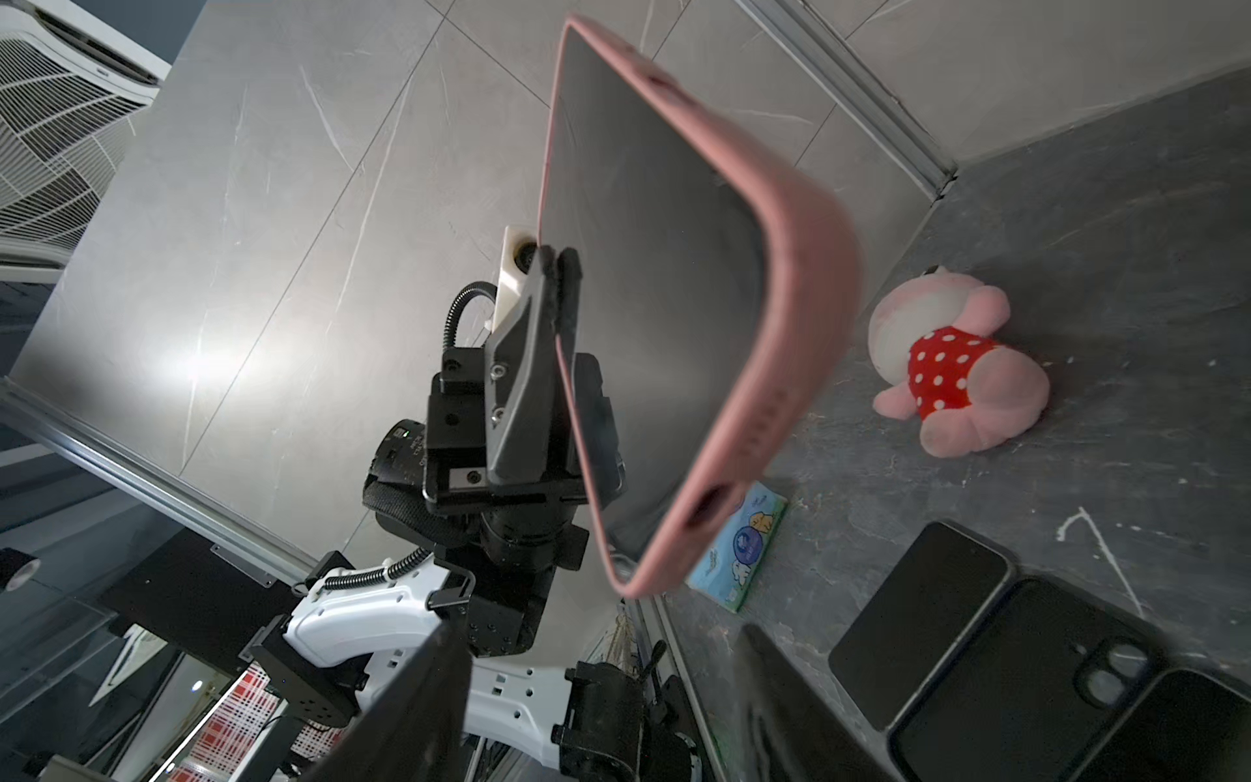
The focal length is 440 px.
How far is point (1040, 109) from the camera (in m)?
0.50
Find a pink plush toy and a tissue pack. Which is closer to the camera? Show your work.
Pink plush toy: at (955, 369), depth ≈ 34.8 cm
Tissue pack: at (742, 549), depth ≈ 50.2 cm
Comparison: 34.8 < 50.2
Closer to the camera: pink plush toy
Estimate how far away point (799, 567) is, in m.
0.46
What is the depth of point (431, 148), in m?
0.61
